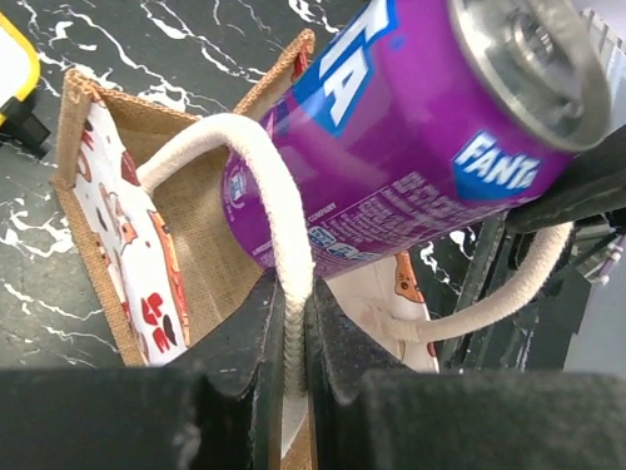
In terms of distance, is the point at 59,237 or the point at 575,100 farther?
the point at 59,237

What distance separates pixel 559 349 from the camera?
50.9 centimetres

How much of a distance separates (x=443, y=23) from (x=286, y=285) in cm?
6.7

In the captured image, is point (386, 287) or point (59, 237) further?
point (59, 237)

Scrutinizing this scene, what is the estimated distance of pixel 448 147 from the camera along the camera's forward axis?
10.2cm

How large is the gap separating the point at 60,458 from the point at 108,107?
197 millimetres

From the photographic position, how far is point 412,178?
112 mm

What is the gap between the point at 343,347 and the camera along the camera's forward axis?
0.291 ft

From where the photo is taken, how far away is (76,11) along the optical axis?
347 millimetres

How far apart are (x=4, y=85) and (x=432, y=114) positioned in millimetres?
290

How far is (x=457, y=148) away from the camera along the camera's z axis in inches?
4.00

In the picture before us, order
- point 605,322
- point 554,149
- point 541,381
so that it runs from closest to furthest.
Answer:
point 541,381 < point 554,149 < point 605,322

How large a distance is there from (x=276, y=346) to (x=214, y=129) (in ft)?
0.23

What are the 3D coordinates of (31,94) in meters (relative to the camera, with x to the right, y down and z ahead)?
(-0.192, -0.096, 0.325)

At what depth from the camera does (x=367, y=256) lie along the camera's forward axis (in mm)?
151

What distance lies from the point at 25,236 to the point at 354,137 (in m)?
0.28

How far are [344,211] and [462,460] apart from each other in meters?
0.10

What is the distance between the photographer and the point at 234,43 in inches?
15.77

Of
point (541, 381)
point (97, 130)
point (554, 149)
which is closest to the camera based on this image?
point (541, 381)

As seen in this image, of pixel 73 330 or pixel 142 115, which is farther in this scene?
pixel 73 330

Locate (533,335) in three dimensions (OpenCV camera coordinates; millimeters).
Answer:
(220, 100, 495)

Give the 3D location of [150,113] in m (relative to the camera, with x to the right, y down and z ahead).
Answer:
(-0.074, -0.055, 0.220)

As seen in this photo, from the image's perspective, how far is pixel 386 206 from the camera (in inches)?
4.85
